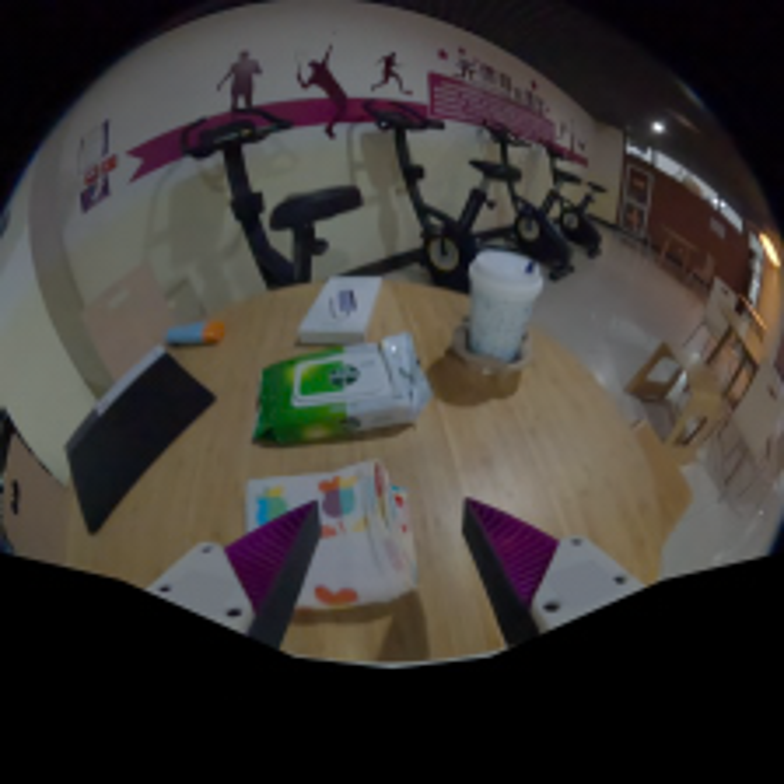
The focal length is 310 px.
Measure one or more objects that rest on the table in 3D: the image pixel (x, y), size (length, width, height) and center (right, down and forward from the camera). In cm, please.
white patterned cloth: [365, 554], [14.9, 12.2, 5.9], [-5.7, 12.8, 23.6] cm
green wet wipes pack: [344, 390], [20.4, 11.0, 4.6], [-6.7, 0.1, 36.2] cm

